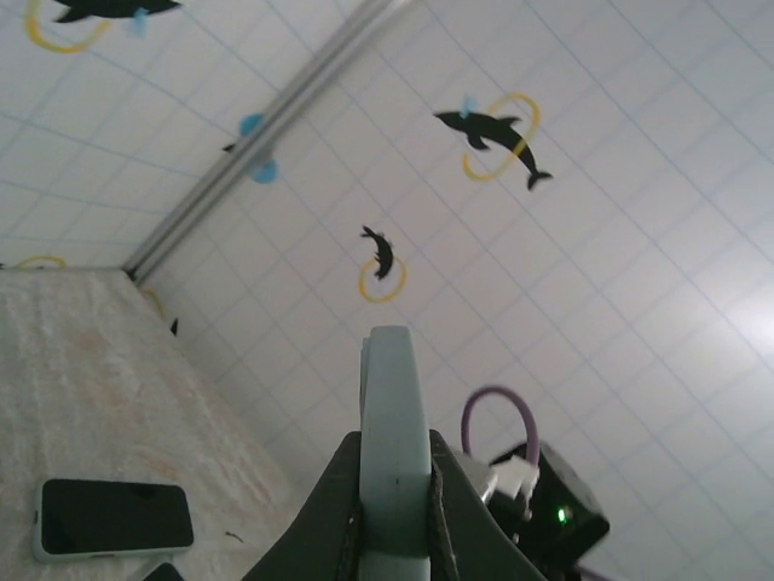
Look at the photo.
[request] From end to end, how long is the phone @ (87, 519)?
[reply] 145 mm
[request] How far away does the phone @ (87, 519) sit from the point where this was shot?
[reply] 420 mm
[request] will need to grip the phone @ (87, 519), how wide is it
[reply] 68 mm
